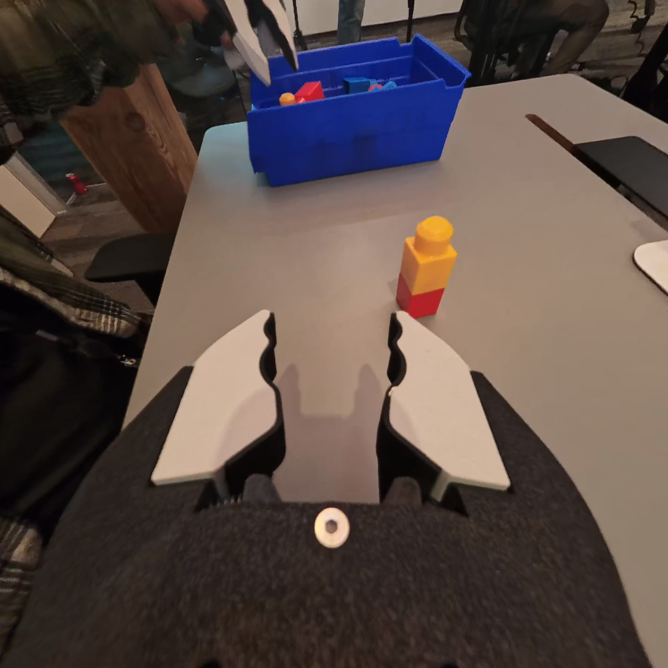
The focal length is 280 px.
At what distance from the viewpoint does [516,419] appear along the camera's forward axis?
0.07 m

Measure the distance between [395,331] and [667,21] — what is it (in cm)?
543.8

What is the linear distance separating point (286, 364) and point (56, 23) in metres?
0.45

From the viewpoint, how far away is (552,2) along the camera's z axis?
5.016 ft

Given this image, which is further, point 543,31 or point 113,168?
point 543,31

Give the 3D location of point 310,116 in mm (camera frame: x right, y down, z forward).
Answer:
(-29, -273, 353)

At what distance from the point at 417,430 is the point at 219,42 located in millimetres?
510

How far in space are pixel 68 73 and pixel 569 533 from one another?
58.7cm

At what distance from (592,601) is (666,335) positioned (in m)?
0.33

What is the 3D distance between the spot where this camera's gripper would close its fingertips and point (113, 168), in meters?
0.79

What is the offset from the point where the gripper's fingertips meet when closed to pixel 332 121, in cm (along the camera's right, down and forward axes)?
(-0.3, -26.5, 21.9)

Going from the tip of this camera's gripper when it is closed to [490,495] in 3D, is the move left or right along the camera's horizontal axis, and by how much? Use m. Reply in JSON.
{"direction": "right", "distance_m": 0.033}

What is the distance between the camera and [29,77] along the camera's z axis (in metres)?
0.32

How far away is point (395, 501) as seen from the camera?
0.06 metres

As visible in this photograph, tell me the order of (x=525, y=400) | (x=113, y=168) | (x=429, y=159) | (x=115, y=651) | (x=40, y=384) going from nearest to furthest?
(x=115, y=651) < (x=525, y=400) < (x=40, y=384) < (x=429, y=159) < (x=113, y=168)

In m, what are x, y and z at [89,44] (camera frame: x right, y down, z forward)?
(-0.290, -0.345, 0.333)

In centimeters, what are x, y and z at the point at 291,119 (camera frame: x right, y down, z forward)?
(-5.3, -26.9, 35.3)

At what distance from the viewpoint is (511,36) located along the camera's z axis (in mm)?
1632

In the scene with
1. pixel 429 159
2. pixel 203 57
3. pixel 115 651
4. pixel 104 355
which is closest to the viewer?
pixel 115 651

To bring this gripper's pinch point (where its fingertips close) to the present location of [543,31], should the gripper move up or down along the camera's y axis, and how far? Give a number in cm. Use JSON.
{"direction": "up", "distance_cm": 175.7}

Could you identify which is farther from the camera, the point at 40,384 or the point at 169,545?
the point at 40,384

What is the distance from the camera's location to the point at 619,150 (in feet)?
1.34

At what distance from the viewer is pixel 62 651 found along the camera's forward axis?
0.04 meters

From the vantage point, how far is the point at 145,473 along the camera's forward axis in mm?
60

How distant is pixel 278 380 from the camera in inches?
10.04

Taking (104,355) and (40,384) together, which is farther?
(104,355)

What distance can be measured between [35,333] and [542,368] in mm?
467
